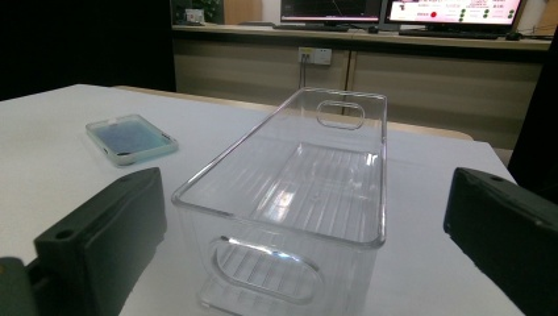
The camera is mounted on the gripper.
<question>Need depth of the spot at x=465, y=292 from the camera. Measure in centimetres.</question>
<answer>18.0 centimetres</answer>
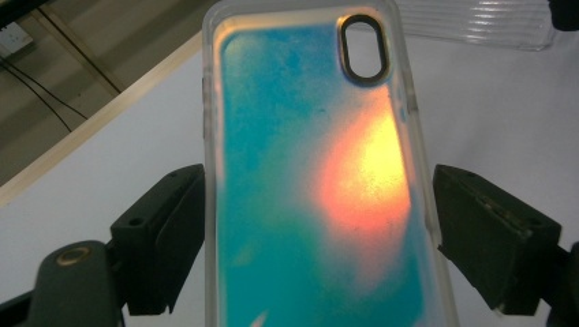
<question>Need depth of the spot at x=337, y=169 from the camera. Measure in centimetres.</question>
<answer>8.8 centimetres</answer>
